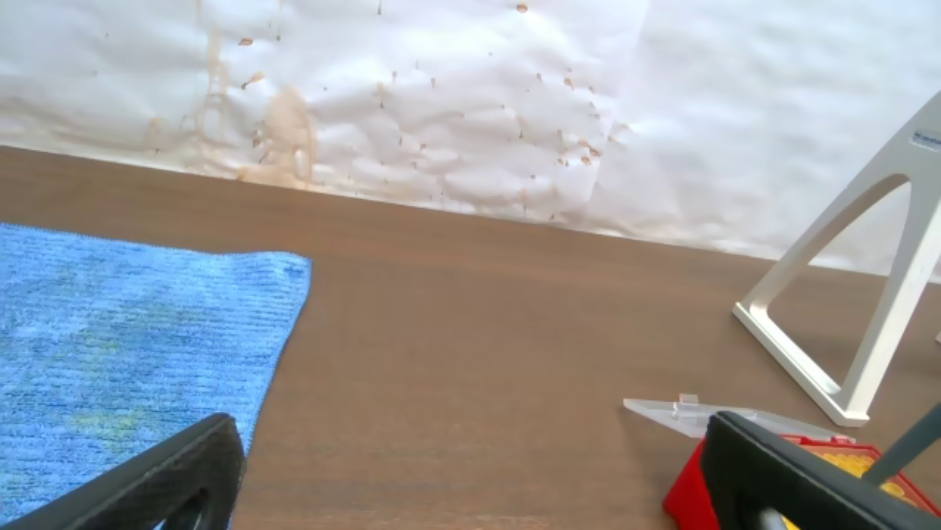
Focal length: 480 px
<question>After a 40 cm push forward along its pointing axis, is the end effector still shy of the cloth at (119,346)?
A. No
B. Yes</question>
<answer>A</answer>
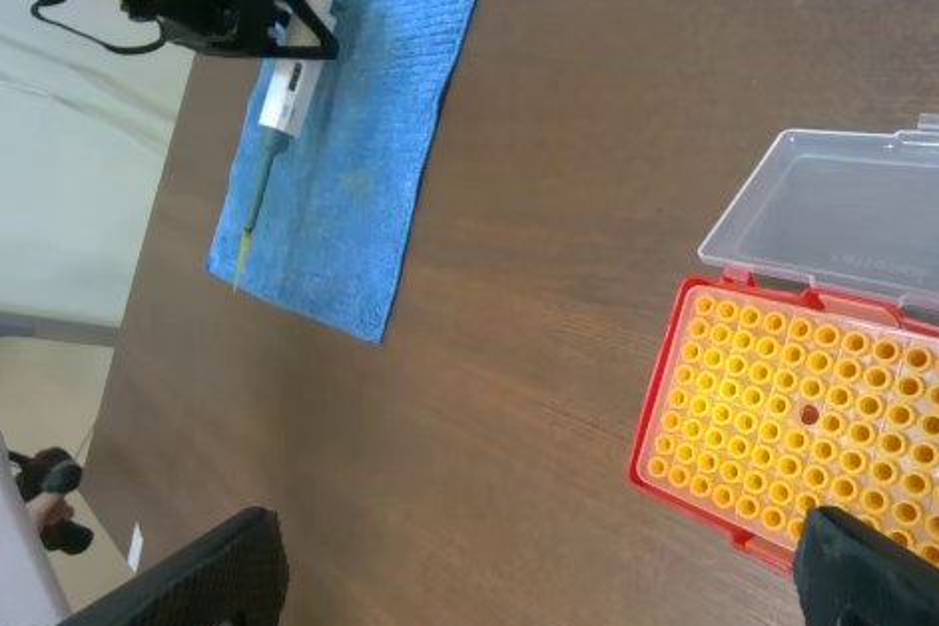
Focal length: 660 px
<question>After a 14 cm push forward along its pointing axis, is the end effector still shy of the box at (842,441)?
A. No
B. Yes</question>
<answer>A</answer>
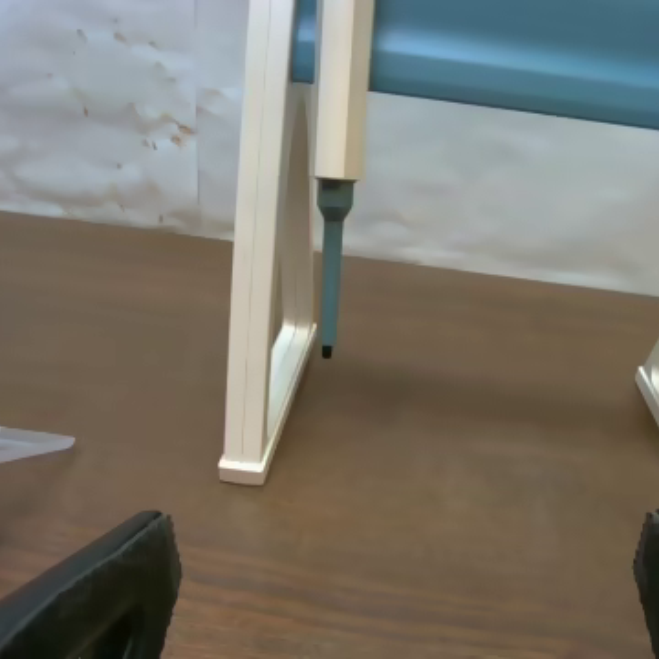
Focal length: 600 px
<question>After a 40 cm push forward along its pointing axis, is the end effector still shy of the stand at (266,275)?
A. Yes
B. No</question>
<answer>B</answer>
